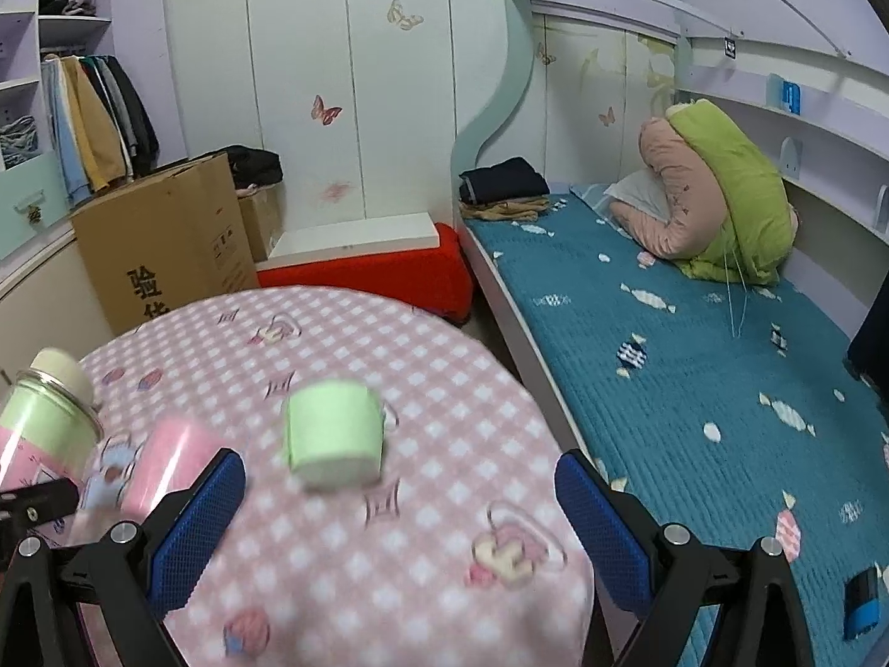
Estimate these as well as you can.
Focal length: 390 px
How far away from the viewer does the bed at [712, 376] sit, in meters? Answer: 0.617m
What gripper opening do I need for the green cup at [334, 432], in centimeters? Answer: 5.7cm
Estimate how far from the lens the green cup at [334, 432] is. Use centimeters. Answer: 20.1cm
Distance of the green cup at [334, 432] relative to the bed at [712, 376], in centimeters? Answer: 81.2cm
